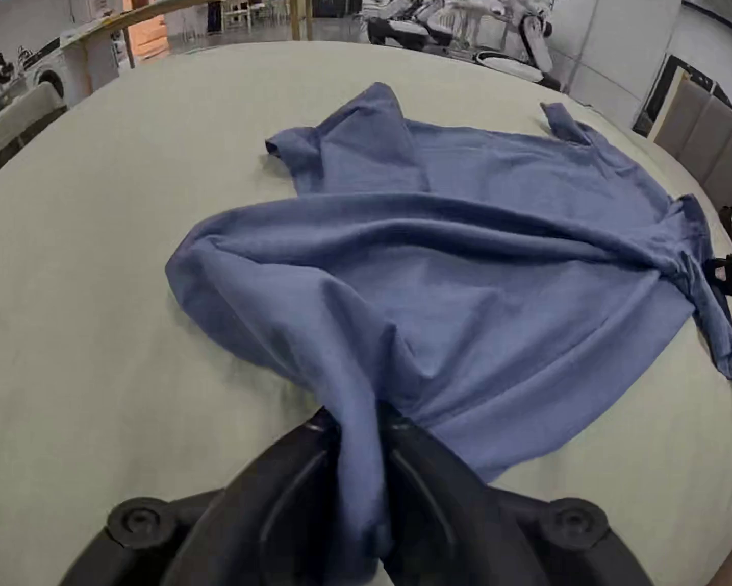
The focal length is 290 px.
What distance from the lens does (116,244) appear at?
0.512ft

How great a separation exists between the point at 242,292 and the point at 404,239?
0.106m

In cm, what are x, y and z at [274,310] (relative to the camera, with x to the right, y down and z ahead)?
(-4.2, 0.8, 12.7)

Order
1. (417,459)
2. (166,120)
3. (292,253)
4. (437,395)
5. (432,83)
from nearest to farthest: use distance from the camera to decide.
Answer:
(417,459)
(437,395)
(292,253)
(166,120)
(432,83)

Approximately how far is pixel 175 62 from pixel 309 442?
1025mm

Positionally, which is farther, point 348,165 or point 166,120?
point 166,120

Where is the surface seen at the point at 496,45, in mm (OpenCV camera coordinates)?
(2201, -4013, 3290)

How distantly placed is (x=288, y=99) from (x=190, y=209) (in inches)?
9.23

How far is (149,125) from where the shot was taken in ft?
0.894

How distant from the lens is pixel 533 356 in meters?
0.156

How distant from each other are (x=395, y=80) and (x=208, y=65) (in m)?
0.458

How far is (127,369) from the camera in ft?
0.371

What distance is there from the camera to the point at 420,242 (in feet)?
0.616

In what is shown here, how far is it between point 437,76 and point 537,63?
2188mm

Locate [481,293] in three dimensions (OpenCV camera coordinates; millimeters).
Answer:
(71, 1, 170)

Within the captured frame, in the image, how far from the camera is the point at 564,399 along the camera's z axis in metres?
0.145

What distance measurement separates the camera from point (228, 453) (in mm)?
102

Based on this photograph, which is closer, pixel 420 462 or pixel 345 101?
pixel 420 462

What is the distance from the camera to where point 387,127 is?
20.4 cm

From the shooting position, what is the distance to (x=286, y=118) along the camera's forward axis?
273 millimetres

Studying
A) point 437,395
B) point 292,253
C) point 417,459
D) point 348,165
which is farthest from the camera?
point 348,165

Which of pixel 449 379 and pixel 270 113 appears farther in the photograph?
pixel 270 113

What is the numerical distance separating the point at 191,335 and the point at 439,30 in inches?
193.99
